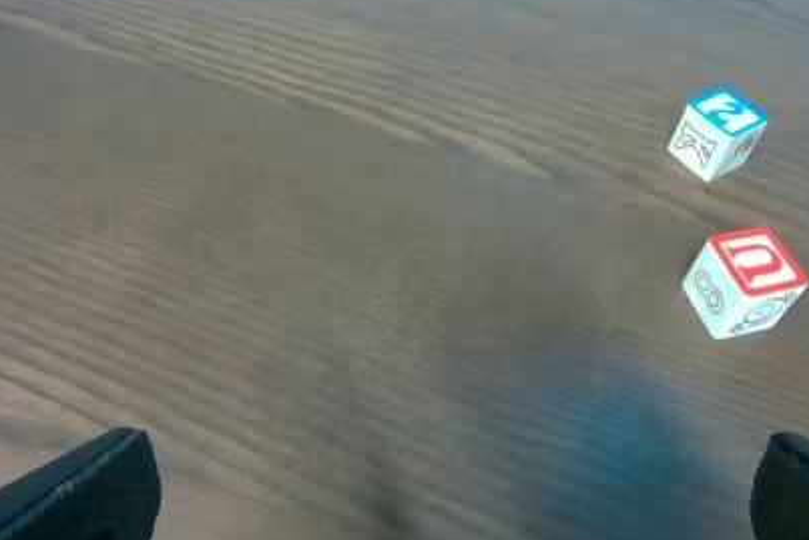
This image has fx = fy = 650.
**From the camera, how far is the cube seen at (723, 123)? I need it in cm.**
around 30.7cm

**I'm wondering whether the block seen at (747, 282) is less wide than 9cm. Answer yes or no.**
yes

